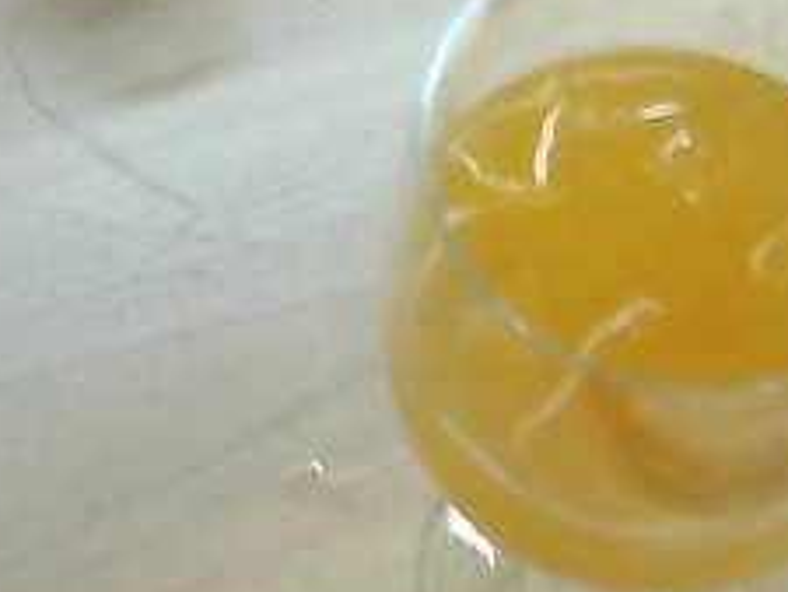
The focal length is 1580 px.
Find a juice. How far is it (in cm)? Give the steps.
Position in the image: (656, 246)
Opposite edges: (590, 578), (731, 61)
Span in the image = √((731 − 590)² + (578 − 61)²) = 536 px
True span ≈ 7.4 cm
Distance = focal length × true span / span in the image = 1580 × 7.4 / 536 = 21.8 cm
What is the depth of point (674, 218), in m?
0.208
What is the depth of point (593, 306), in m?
0.204
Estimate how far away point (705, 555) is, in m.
0.216
